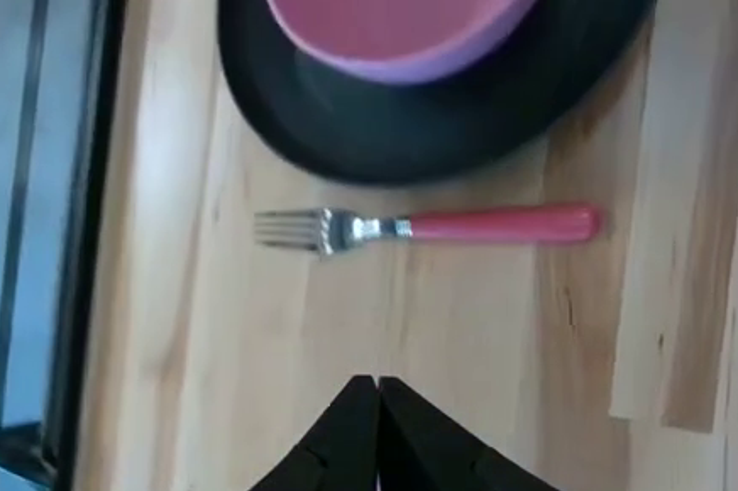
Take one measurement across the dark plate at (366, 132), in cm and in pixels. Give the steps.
True size: about 20.2 cm
Opposite edges: (232, 93), (586, 93)
Size in pixels = 586 - 232 = 354 px
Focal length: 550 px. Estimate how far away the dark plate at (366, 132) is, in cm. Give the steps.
Depth = focal length * true size / size in pixels = 550 * 20.2 / 354 = 31.4 cm
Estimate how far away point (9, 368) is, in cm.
175.8
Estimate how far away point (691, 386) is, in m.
0.260
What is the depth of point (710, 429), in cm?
25.6
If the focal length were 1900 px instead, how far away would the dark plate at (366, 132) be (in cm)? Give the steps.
Depth = focal length * true size / size in pixels = 1900 * 20.2 / 354 = 108.4 cm
